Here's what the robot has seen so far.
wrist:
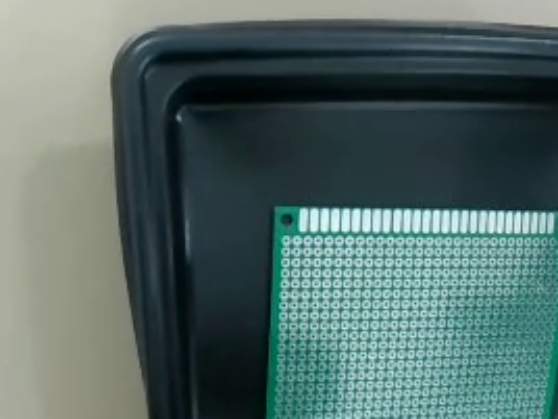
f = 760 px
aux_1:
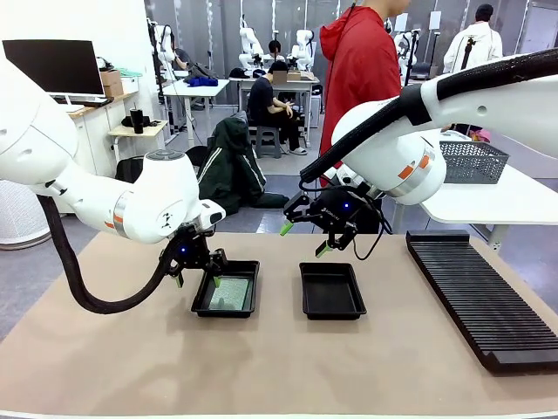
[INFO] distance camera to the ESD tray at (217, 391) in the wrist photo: 7 inches
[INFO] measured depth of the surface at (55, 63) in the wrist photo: 6 inches
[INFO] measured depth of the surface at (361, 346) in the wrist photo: 7 inches
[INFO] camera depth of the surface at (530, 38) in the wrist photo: 6 inches
